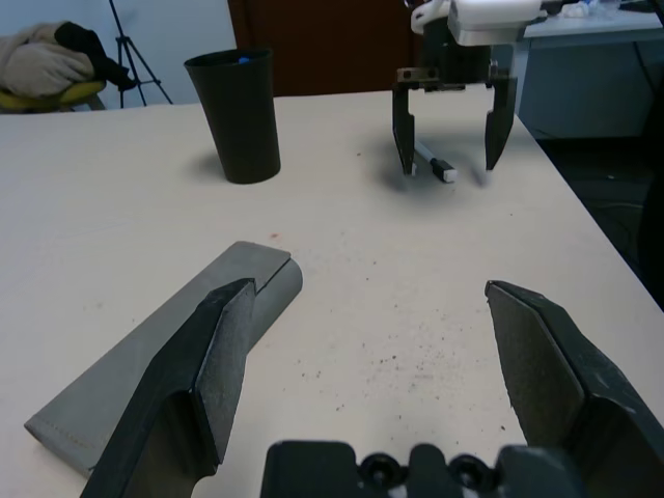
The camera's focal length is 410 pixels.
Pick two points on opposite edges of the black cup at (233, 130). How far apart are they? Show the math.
Real size ≈ 13.0 cm
Edge pixels: (227, 51), (237, 183)
Size in pixels = √((237 - 227)² + (183 - 51)²) = 132 px
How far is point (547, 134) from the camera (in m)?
1.998
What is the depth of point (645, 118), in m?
1.892
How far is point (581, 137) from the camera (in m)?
1.986
